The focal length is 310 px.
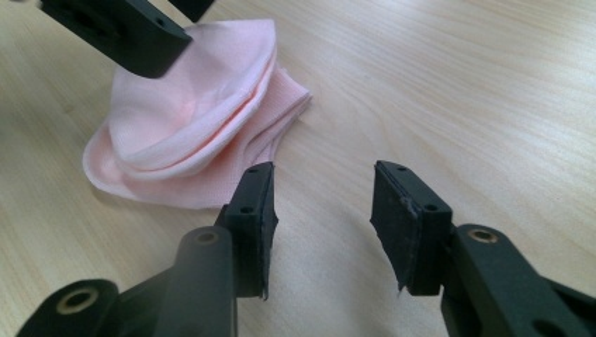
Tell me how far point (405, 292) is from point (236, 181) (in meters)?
0.07

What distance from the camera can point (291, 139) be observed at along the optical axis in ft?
0.48

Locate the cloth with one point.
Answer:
(190, 120)

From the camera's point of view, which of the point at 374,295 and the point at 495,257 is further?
the point at 374,295

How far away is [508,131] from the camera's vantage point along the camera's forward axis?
150mm

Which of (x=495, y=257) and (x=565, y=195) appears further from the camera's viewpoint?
(x=565, y=195)

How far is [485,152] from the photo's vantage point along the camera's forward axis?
14.3 cm

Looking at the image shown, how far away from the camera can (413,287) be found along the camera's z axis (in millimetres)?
71

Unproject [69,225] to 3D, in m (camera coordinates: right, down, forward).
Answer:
(-0.091, 0.023, 0.121)

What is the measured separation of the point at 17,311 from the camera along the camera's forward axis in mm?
103

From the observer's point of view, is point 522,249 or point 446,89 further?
point 446,89

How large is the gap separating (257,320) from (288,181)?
0.06 meters

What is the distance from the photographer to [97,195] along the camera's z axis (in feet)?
0.42

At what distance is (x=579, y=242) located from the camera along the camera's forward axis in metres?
0.12

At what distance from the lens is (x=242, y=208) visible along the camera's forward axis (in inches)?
2.80

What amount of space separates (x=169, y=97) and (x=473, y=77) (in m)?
0.16

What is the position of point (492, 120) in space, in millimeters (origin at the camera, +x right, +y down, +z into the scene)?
(100, -25, 155)

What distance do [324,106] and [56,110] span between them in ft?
0.46
